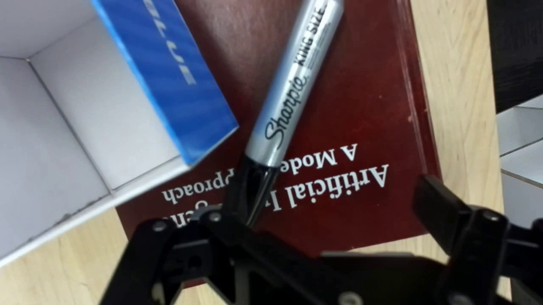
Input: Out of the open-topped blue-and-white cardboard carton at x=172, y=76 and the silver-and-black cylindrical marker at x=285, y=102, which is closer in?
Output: The open-topped blue-and-white cardboard carton
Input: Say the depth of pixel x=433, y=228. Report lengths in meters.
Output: Roughly 0.143 metres
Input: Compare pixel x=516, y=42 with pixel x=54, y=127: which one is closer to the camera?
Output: Pixel x=54, y=127
